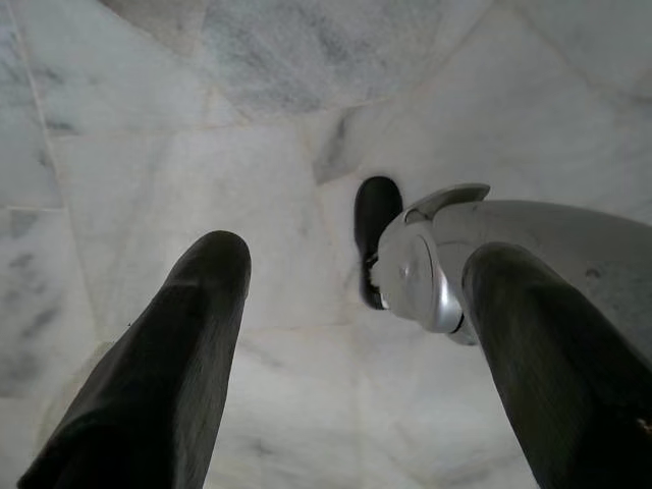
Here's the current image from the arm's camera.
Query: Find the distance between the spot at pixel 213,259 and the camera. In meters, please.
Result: About 0.088 m from the camera.
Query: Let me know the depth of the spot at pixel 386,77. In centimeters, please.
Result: Looks like 57.7 cm.
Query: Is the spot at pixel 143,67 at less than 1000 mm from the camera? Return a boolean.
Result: True
